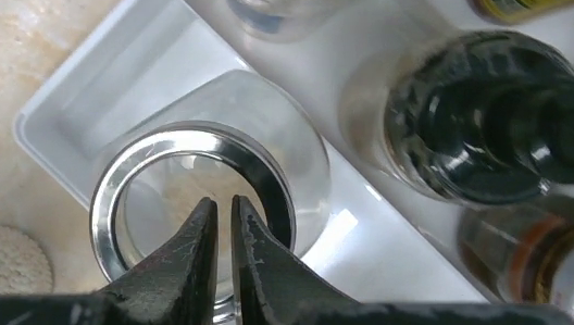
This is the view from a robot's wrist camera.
| distance from camera to the spot at pixel <420, 212> | 27 centimeters. |
| closest to lens, the spot at pixel <413, 76> or the spot at pixel <141, 87> | The spot at pixel <413, 76>. |
| closer: the spot at pixel <472, 161> or the spot at pixel <547, 238> | The spot at pixel <472, 161>. |
| distance camera to the spot at pixel <436, 67> | 15 centimeters. |
| depth reading for the spot at pixel <192, 196> | 16 centimeters. |
| the spot at pixel <436, 67>–the spot at pixel <547, 238> distance | 10 centimeters. |
